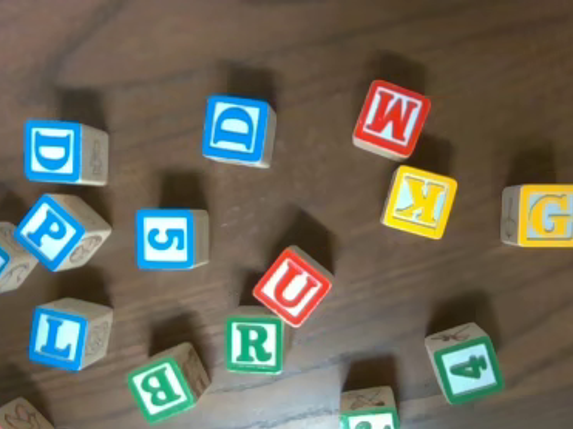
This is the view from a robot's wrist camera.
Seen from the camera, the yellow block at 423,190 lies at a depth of 24.5 cm.
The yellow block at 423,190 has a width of 3.0 cm.
